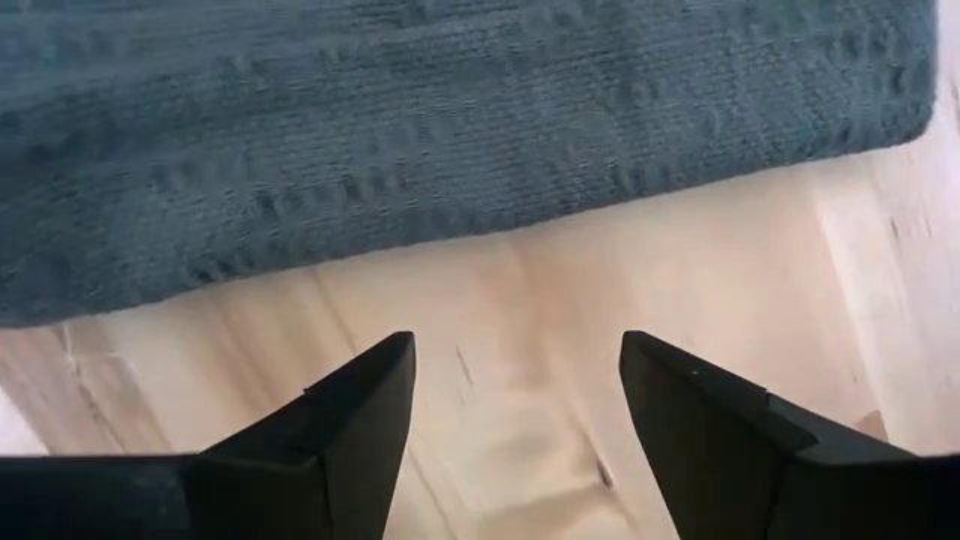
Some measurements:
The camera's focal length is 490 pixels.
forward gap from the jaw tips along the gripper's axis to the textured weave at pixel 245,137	2 cm
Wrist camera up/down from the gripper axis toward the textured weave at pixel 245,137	up
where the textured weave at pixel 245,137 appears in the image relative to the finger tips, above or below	above
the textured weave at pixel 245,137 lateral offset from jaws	left by 6 cm
